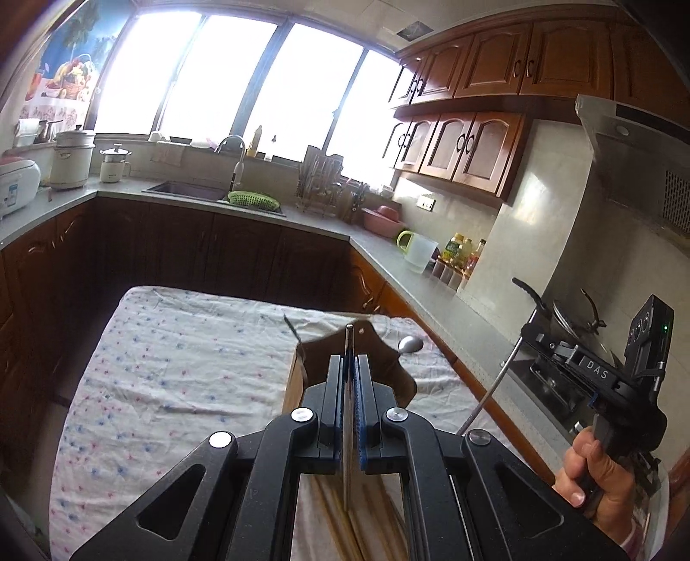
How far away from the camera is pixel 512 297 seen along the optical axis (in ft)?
2.687

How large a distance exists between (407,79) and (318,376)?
6.154ft

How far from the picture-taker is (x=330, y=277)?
142.6 centimetres

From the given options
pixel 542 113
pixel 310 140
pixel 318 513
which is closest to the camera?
pixel 318 513

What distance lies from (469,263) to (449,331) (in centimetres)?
61.6

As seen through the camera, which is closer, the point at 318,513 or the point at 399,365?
the point at 318,513

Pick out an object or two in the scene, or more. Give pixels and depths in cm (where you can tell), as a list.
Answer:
- thin metal utensil (348, 432)
- brown wooden utensil holder (375, 341): 32.5 cm
- plastic jug (416, 255): 113.3 cm
- grey counter (431, 294): 95.4 cm
- pan (565, 319): 52.4 cm
- white flowered cloth (173, 367): 33.5 cm

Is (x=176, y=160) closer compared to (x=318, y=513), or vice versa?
(x=318, y=513)

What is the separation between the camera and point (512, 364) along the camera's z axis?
2.010 ft

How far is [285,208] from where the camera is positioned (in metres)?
1.441

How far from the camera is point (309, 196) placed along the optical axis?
5.013 ft

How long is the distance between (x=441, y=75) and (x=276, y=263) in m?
1.378

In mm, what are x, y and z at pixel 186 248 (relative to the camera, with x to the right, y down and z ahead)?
(-779, -225, 1091)

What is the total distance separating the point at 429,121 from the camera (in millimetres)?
1264

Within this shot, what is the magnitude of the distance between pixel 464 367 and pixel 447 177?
0.913m

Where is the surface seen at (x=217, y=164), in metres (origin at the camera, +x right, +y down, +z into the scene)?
(-0.814, -0.809, 1.358)

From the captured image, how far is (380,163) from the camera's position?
1732 millimetres

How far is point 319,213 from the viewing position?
159.5 cm
